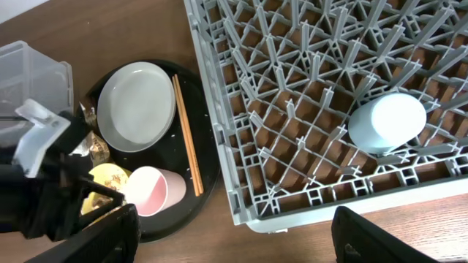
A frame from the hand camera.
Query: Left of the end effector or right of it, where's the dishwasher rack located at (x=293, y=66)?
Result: right
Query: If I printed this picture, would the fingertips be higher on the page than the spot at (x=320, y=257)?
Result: yes
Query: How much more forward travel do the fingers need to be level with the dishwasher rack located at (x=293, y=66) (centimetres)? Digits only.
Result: 34.6
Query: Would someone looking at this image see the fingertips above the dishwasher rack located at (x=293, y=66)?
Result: no
